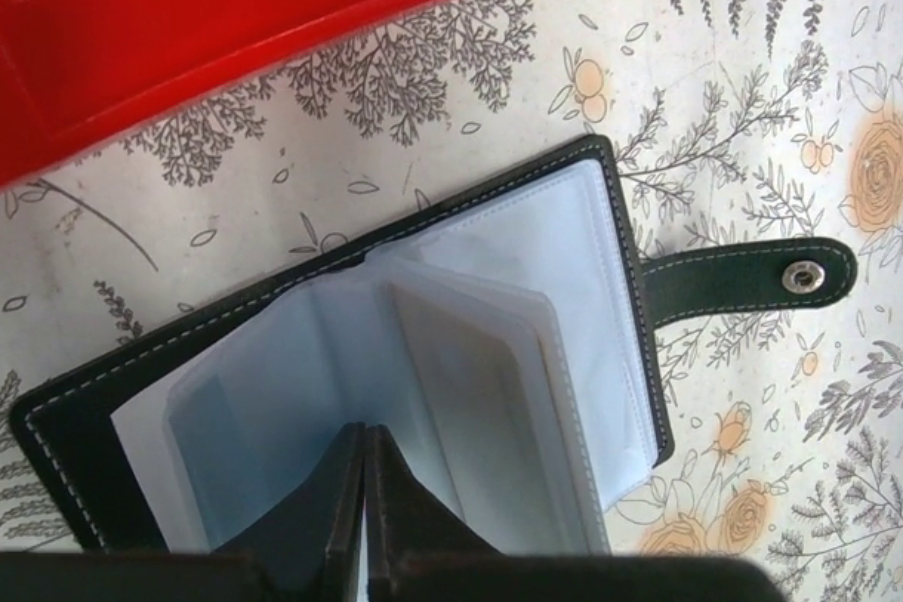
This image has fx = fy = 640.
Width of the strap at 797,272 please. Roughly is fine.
Around 2 centimetres across.
